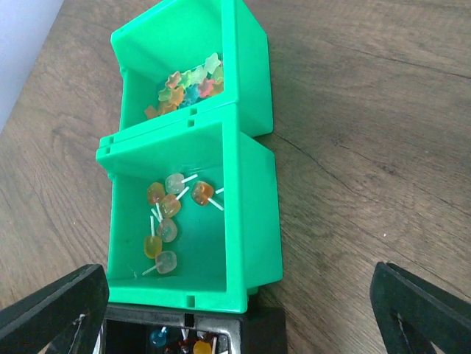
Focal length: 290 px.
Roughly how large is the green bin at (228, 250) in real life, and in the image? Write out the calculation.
Real size: about 12.1 cm
Edge pixels: (182, 119), (198, 309)
Apparent size = sqrt((198 - 182)^2 + (309 - 119)^2) = 191 px
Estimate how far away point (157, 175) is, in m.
0.29
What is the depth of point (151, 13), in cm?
25.3
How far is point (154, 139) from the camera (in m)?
0.21
